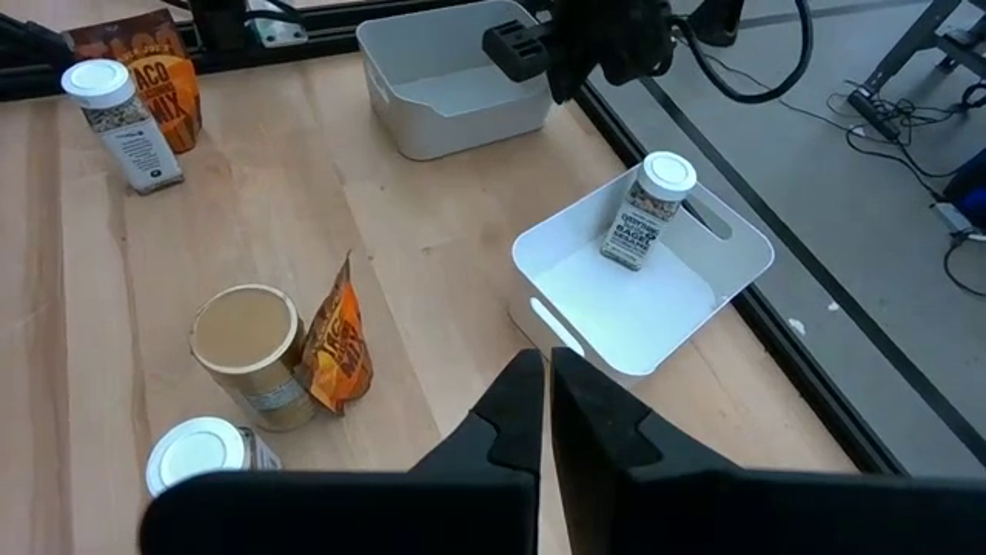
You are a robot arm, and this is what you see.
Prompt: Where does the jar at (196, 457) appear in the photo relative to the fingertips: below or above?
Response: below

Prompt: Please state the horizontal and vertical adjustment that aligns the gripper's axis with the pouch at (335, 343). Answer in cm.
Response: 11.5 centimeters left / 9.6 centimeters down

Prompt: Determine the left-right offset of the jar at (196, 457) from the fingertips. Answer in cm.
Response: 16.1 centimeters left

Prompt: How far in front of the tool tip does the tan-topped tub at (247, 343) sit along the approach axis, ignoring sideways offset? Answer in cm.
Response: approx. 15.5 centimeters

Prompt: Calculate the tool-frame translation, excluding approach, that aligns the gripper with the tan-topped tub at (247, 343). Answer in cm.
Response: 15.2 centimeters left / 7.6 centimeters down

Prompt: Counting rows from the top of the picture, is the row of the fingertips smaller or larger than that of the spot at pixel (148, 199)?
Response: larger

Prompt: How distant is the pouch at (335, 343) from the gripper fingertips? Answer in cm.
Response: approx. 24.5 centimeters

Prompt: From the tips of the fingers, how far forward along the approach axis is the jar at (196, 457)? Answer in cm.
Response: approx. 10.5 centimeters

